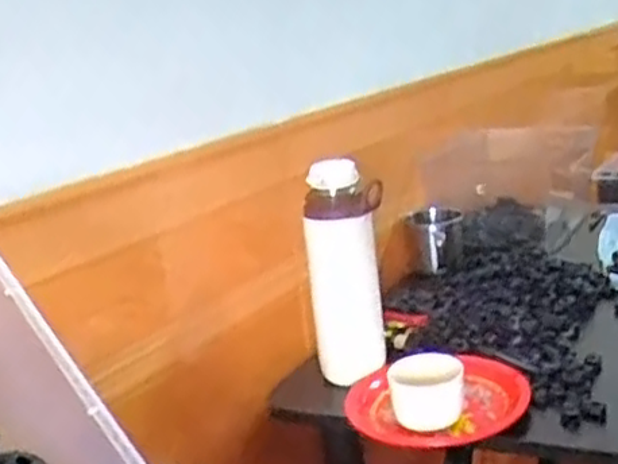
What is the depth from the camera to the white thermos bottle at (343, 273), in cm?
82.5
